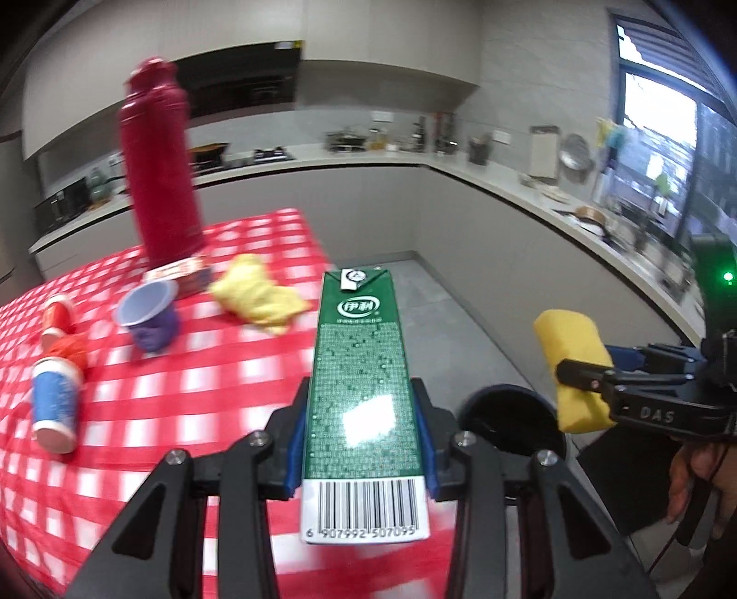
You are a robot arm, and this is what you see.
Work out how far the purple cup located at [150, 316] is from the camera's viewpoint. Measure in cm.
Approx. 23.7 cm

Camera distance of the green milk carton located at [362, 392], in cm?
Approx. 9.6 cm

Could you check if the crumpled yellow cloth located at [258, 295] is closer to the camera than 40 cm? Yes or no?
Yes

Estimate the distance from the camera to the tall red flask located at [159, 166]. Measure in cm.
Approx. 30.3 cm

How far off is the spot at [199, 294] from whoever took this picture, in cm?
Approx. 34.8 cm

